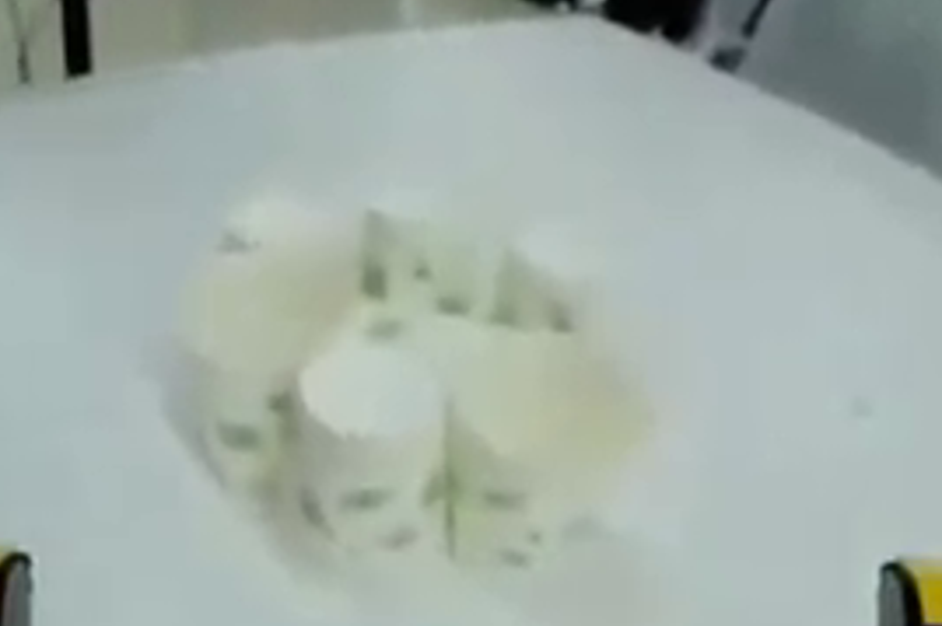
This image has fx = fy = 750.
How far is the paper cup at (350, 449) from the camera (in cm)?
26.5
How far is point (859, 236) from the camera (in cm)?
63.7
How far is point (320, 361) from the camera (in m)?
0.265
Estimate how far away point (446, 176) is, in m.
0.603
